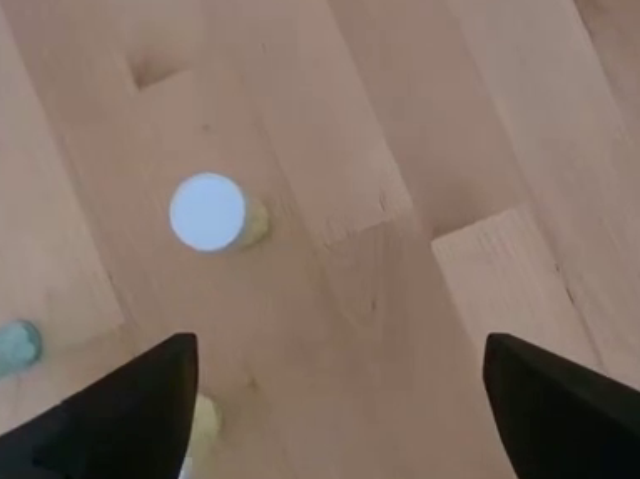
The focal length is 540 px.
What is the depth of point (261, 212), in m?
0.234
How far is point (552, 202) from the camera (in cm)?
22.7
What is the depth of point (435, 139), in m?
0.233
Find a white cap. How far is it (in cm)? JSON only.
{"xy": [208, 207], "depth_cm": 18.3}
